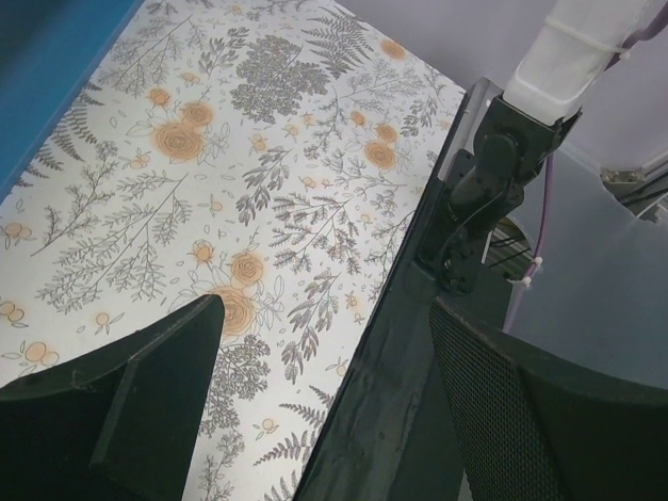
Which is closer to where the photo was taken from, pixel <208, 310> or pixel <408, 471>?
Answer: pixel <208, 310>
Compute the depth of pixel <390, 156> in camera coordinates.
Answer: 49.0cm
ok so pixel <87, 399> and pixel <400, 60>, which one is further away from the camera in this shot
Answer: pixel <400, 60>
Please determine how far apart pixel <208, 310> and pixel <87, 399> are.
Answer: 6.5cm
